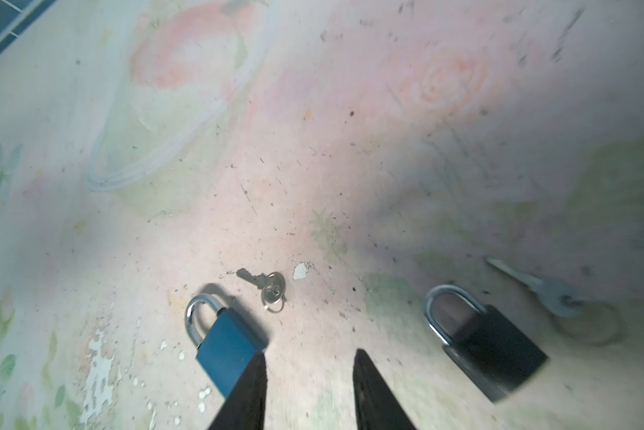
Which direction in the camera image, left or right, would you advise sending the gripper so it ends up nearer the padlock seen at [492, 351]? right
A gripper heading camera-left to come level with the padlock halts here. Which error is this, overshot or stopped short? overshot
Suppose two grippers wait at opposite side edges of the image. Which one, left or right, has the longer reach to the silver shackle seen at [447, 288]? left
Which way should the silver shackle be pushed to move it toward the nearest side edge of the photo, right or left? right
